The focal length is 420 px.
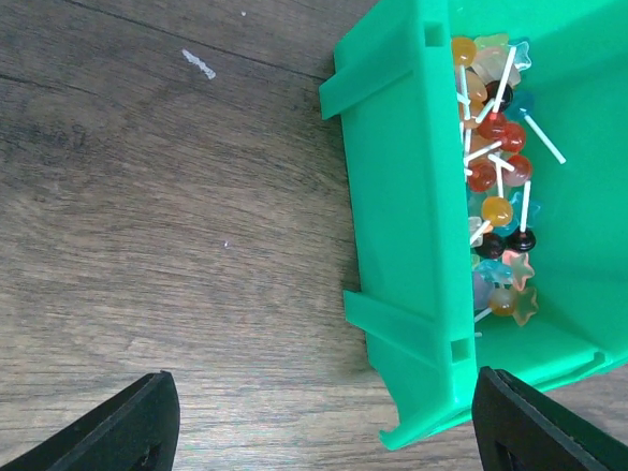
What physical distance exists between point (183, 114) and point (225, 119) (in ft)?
0.06

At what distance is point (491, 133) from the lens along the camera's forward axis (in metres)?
0.20

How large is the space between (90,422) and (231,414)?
0.12 meters

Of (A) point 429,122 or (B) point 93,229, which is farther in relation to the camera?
(B) point 93,229

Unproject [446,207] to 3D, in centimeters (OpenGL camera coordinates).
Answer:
(3.7, 0.8, -11.7)

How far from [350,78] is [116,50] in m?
0.09

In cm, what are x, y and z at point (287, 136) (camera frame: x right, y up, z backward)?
(-1.1, 4.2, -18.2)

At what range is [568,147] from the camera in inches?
7.60

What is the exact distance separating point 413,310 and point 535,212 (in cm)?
11.1

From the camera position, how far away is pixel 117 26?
15.8 cm

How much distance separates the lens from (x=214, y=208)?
0.17 metres

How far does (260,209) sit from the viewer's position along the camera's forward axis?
0.18 meters

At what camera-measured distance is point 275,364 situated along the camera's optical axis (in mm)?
183

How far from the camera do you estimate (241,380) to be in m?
0.18

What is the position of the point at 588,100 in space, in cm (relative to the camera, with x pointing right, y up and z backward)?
(12.1, 6.0, -18.1)

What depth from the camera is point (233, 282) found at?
0.17 m

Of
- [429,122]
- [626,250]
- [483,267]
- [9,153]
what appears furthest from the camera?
[483,267]

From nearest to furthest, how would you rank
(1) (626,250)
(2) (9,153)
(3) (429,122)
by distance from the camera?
(3) (429,122) < (2) (9,153) < (1) (626,250)

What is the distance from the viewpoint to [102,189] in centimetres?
15.8

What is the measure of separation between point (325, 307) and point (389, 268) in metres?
0.04

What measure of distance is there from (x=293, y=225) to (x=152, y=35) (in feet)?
0.30
